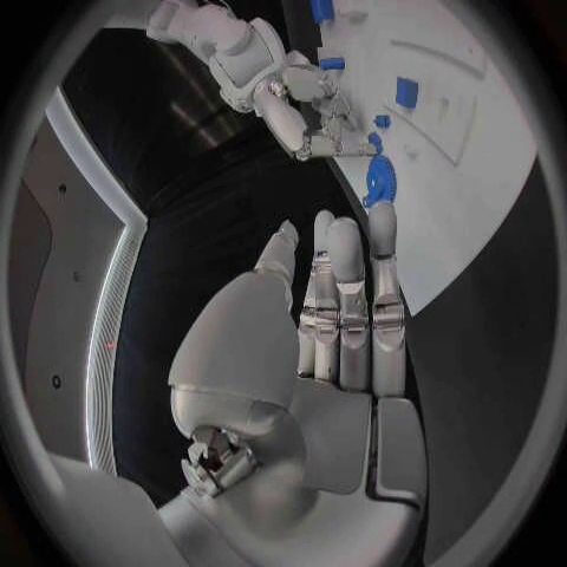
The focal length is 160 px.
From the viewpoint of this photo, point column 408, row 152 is 12 centimetres away.
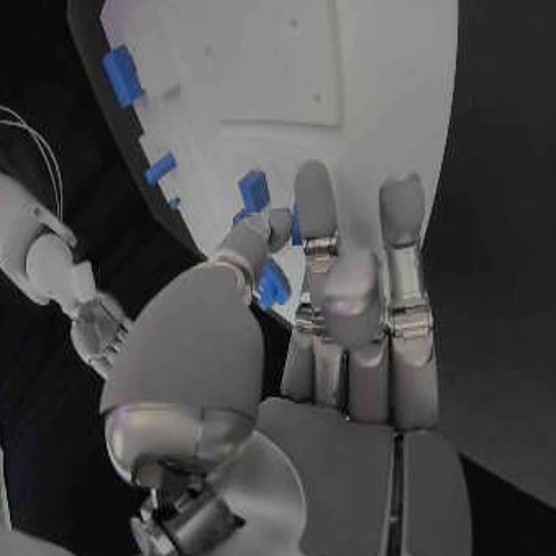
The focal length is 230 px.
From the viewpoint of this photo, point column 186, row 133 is 19 centimetres away.
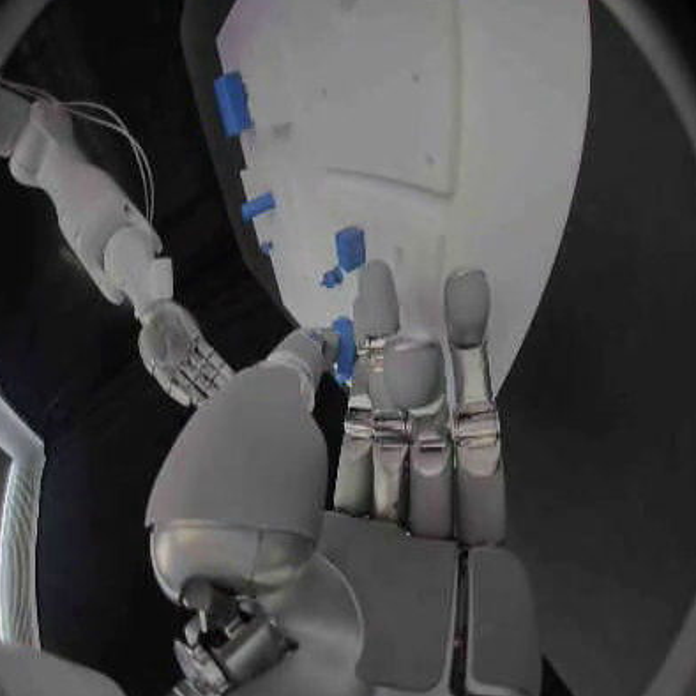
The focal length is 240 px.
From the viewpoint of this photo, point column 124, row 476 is 68 centimetres away.
